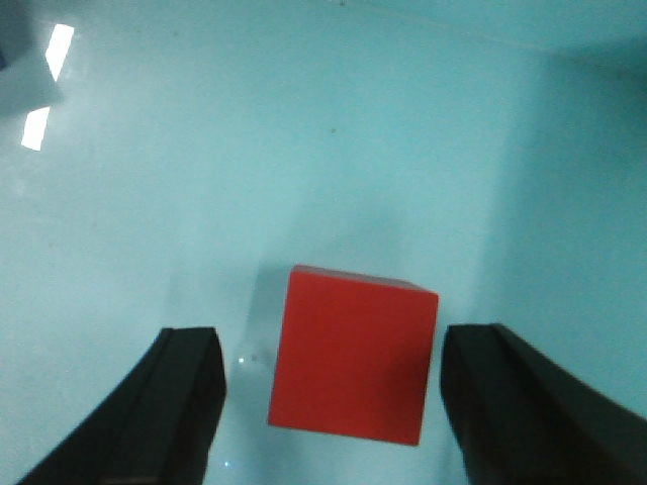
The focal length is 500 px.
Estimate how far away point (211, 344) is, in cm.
10.8
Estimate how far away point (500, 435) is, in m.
0.080
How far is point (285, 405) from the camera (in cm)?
11.6
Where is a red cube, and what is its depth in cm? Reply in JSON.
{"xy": [351, 374], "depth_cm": 11.8}
